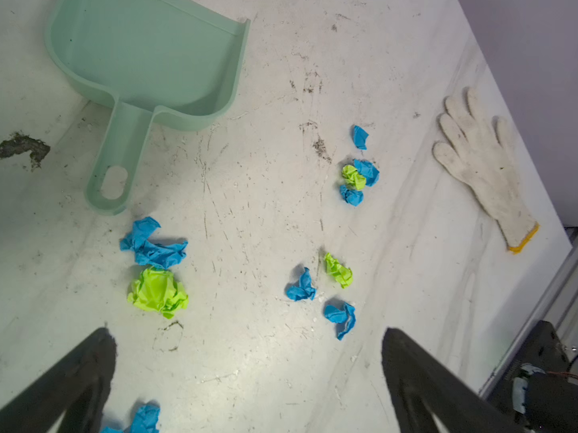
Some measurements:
Pushed sideways the long way to the frame's border, which border does the glove hit, left or right?

Left

Which side of the mint dustpan do I put my fingers on to slide it farther from the gripper, left or right, in the camera view?

Right

Suppose the gripper picks items starting from the bottom of the frame and working up. Which of the mint dustpan or the dark stain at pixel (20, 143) does it pick second?

The mint dustpan

In a mirror-image copy of this picture, where would the dark stain be relative to the mint dustpan: right or left?

Right

Hit the dark stain from its right side, as seen in the image: would it move toward the picture's middle?

No

Pushing the glove leftward: does that bring it nearer the image centre?

Yes

